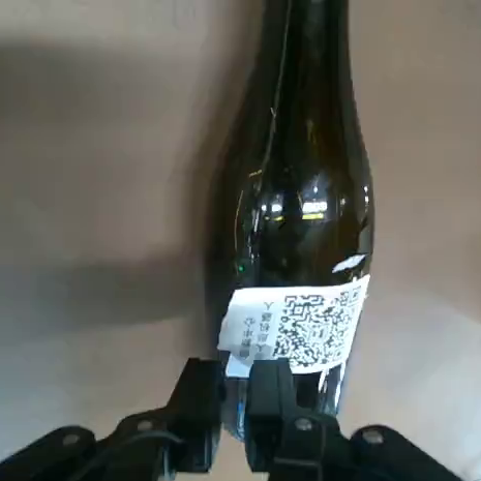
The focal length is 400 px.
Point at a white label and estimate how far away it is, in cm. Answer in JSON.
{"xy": [304, 325], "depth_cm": 18.0}
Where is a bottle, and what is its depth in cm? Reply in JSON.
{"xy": [293, 224], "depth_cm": 16.6}
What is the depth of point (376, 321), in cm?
36.3
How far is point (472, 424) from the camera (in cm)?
64.1
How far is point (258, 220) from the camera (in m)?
0.169
